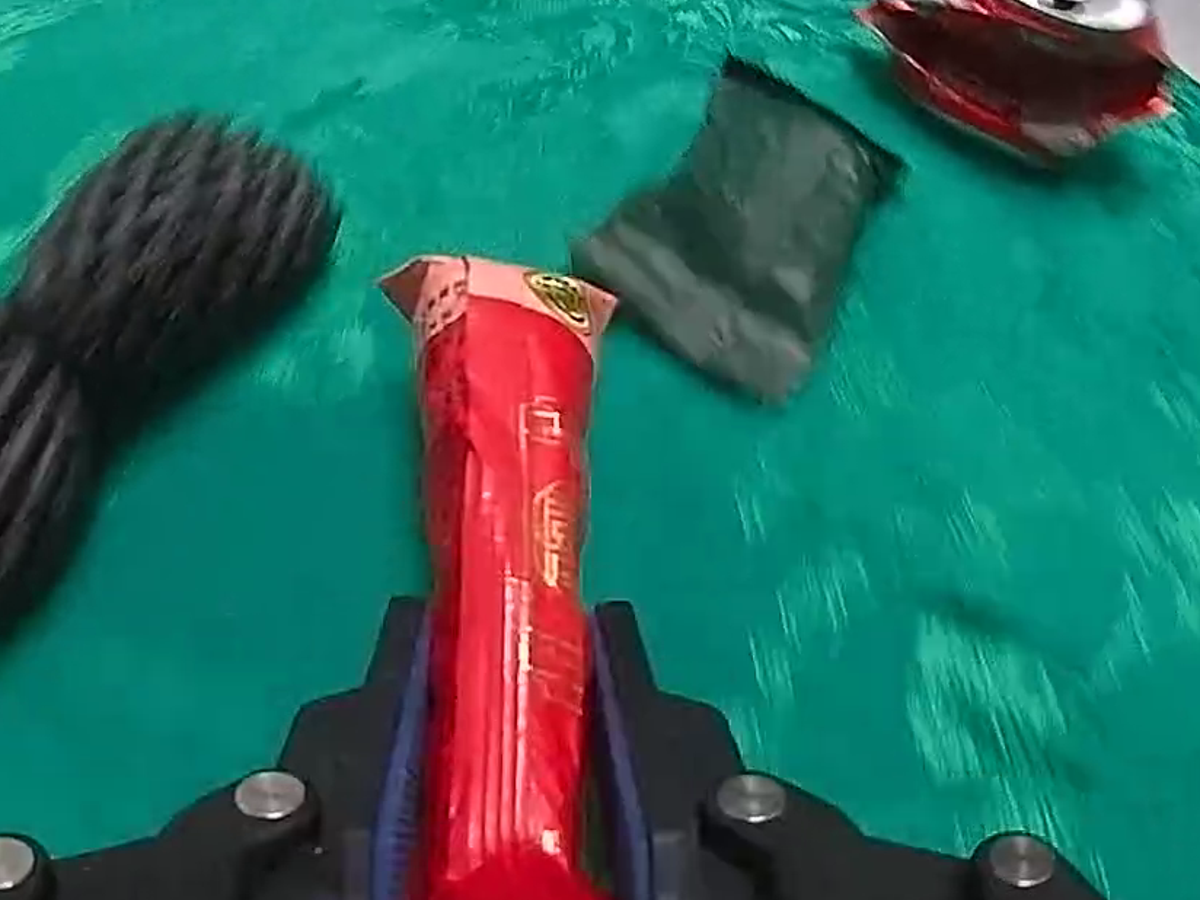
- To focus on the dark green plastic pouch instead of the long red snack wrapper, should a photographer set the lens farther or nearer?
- Farther
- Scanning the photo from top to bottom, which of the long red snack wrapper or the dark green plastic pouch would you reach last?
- The long red snack wrapper
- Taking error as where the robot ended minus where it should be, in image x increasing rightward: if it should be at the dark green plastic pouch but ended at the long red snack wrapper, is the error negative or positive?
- Negative
